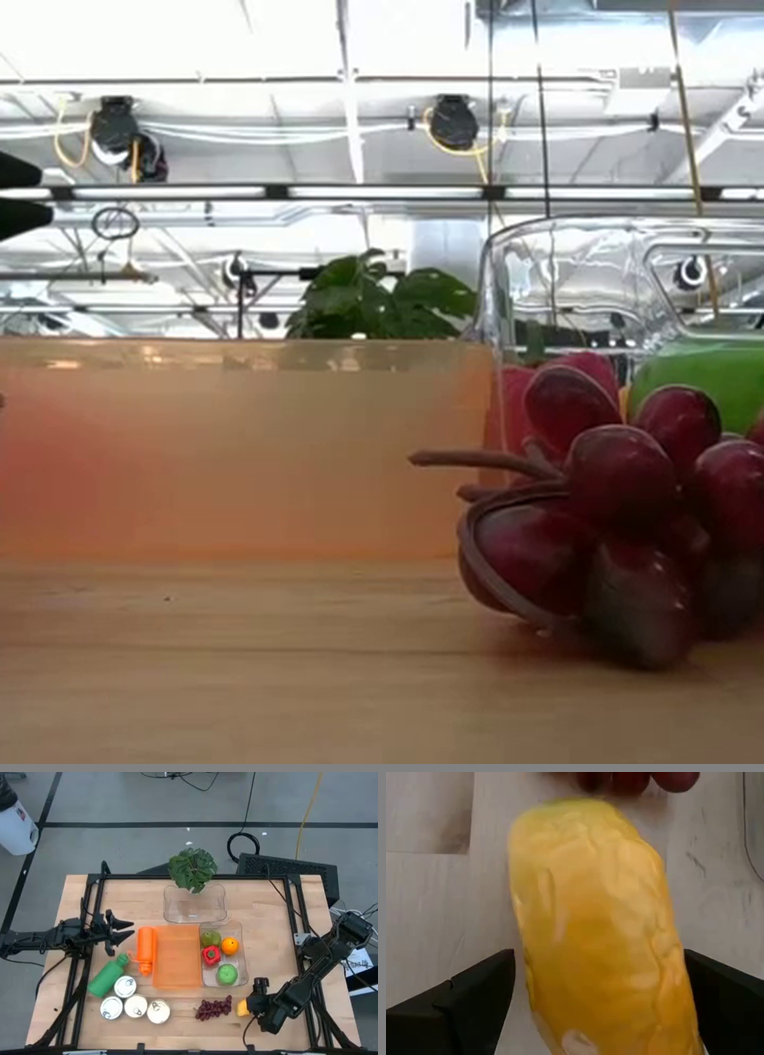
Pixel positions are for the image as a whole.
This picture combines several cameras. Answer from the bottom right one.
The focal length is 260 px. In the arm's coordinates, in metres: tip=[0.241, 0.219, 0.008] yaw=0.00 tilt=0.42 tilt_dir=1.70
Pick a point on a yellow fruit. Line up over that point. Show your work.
Yellow fruit: pixel (600, 921)
Going straight down, the gripper lands at: (594, 957)
Error right in the image ≈ 0.001 m
Error up in the image ≈ 0.015 m
Image right, in the arm's axes = (cos(yaw), sin(yaw)) = (cos(0.00), sin(0.00)) = (1.000, 0.000)
Image up, in the arm's axes = (-sin(yaw), cos(yaw)) = (0.000, 1.000)
Move = error right · image right + error up · image up = 0.001 · (1.000, 0.000) + 0.015 · (0.000, 1.000) = (0.001, 0.015) m
Goal = tip + move = (0.241, 0.219) + (0.001, 0.015) = (0.242, 0.234) m
Length of the move = √(0.001² + 0.015²) = 0.015 m
Lined up to begin with (within 0.02 m)? 0.015 < 0.02, so yes
